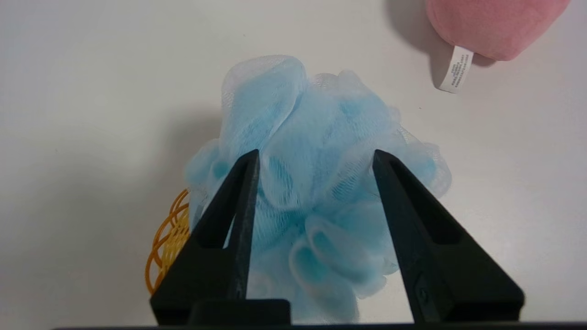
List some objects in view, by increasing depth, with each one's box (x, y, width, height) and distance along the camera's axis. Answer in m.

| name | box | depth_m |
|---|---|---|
| yellow wire basket | [144, 189, 46, 106] | 0.215 |
| pink plush toy | [426, 0, 144, 93] | 0.251 |

